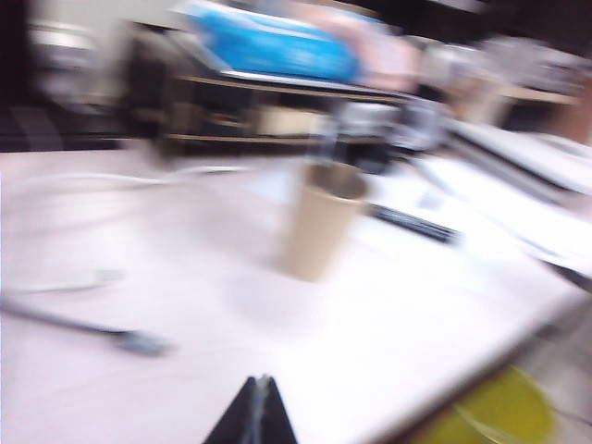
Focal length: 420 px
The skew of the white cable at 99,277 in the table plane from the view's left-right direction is 31 deg.
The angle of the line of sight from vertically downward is 60 deg.
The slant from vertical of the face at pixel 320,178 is 16 deg.
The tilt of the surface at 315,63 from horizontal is 89 deg.
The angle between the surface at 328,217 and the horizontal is 83 deg.
